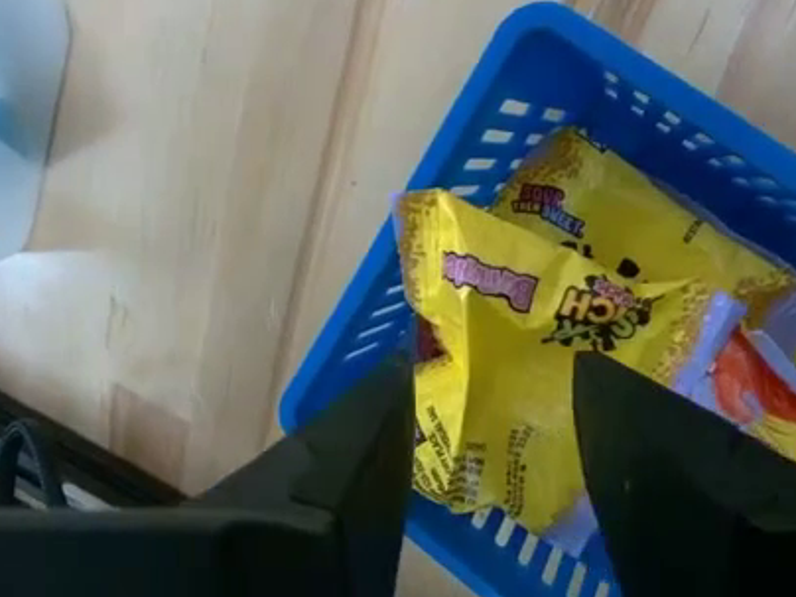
According to the wrist camera, the yellow packet at (521, 306) sits relative to the claw's center line at 0.3 centimetres up.
The left/right displacement of the yellow packet at (521, 306) relative to the tool tip is 0.7 centimetres to the right.
Along the gripper's pointing direction, the yellow packet at (521, 306) lies ahead of the fingertips by 2.3 centimetres.
